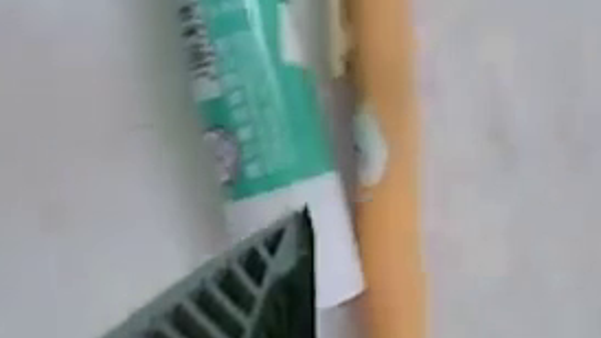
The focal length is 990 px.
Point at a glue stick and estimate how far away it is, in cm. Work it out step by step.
Pixel: (242, 75)
Opposite edges: (188, 89), (301, 61)
Size in pixels = √((301 − 188)² + (89 − 61)²) = 116 px
Actual size ≈ 2.0 cm
Depth = focal length × actual size ÷ size in pixels = 990 × 2.0 ÷ 116 = 17.1 cm
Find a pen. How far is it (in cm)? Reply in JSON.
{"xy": [384, 148], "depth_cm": 18.3}
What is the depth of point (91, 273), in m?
0.185
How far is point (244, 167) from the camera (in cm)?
16.9
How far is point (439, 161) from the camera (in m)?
0.190
